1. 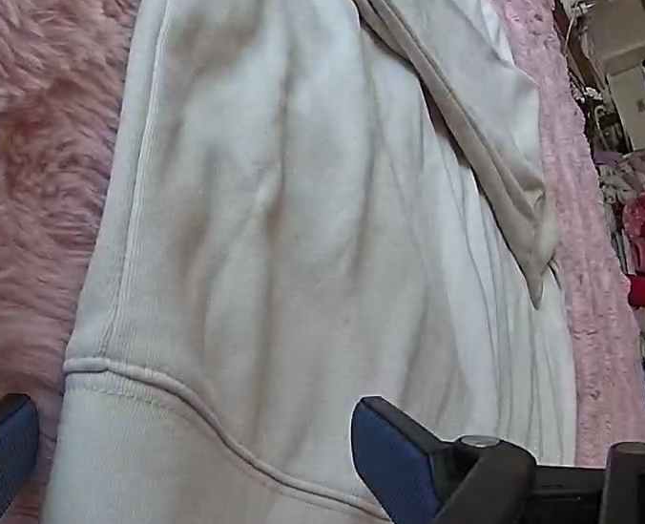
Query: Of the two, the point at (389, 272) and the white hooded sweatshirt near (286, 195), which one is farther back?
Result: the point at (389, 272)
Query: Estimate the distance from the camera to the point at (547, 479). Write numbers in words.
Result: four inches
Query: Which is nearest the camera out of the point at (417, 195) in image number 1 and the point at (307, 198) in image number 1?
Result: the point at (307, 198) in image number 1
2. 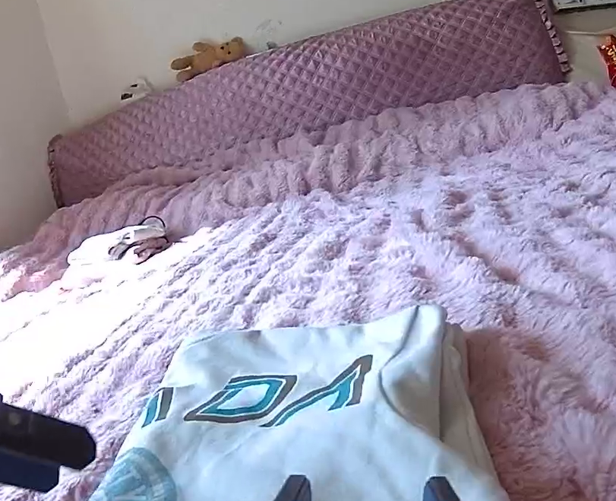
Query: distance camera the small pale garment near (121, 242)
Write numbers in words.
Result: fifty-eight inches
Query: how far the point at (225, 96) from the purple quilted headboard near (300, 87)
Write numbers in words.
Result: twelve inches
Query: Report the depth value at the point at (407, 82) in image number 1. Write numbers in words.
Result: fifteen inches
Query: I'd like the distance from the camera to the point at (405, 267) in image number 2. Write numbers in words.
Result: twenty-four inches
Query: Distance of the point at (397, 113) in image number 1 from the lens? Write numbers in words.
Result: fourteen inches
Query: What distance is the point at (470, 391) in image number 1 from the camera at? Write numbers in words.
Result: thirteen inches
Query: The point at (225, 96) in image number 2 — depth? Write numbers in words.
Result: eighty-three inches
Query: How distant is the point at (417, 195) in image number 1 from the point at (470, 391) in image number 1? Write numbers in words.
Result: four inches
